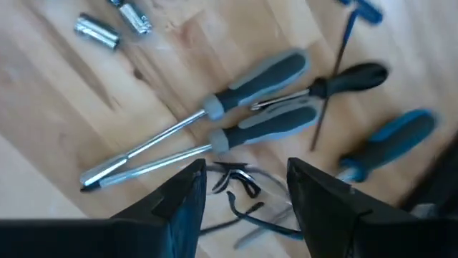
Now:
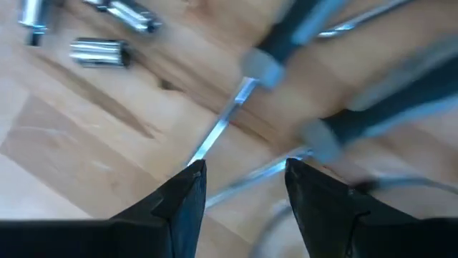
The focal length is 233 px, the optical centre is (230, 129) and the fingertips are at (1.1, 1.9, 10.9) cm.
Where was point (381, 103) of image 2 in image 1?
[254, 126]
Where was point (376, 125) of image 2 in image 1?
[251, 141]
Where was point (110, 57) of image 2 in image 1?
[106, 41]
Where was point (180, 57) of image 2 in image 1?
[156, 60]
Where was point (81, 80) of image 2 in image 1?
[62, 39]
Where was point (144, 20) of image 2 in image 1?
[142, 25]
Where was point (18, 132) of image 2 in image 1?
out of view
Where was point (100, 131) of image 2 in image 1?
[66, 88]
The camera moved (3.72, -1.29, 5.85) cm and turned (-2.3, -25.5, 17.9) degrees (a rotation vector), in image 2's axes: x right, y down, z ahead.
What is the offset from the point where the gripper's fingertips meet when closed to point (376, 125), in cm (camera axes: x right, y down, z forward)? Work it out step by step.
Same point in image 1: (251, 141)
Lens distortion: small, but there's too little parallax to triangulate reliably
Estimated depth ~ 10.6 cm
Right of the camera = (x - centre x) * depth / focal length = (376 - 230) * 10.6 / 233 = 6.6 cm
Down from the camera = (y - centre y) * depth / focal length = (125 - 129) * 10.6 / 233 = -0.2 cm
Offset = (right, down, depth) - fingertips = (6.6, -0.2, 10.6) - (1.1, 1.9, 10.9) = (5.5, -2.1, -0.3) cm
Is that point where the fingertips would close? no
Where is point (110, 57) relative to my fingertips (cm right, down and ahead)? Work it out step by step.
Same point in image 1: (106, 41)
Lens distortion: small
With the camera's turn undone = (106, 41) rotated by (2.3, 25.5, -17.9) degrees = (199, 65)
Disparity in x = 199 - 110 = 89 px
Pixels from centre = 199 - 230 = -31 px
Depth = (focal length * move right - pixels from centre * move ahead) / disparity = (233 * 3.72 - (-31) * 5.85) / 89 = (866.76 - (-181.35)) / 89 = 1048.11 / 89 = 11.8 cm
Right of the camera = (x - centre x) * depth / focal length = (110 - 230) * 11.8 / 233 = -6.1 cm
Down from the camera = (y - centre y) * depth / focal length = (57 - 129) * 11.8 / 233 = -3.6 cm
Offset = (right, down, depth) - fingertips = (-6.1, -3.6, 11.8) - (1.1, 1.9, 10.9) = (-7.2, -5.5, 0.9) cm
Is that point where the fingertips would close? no
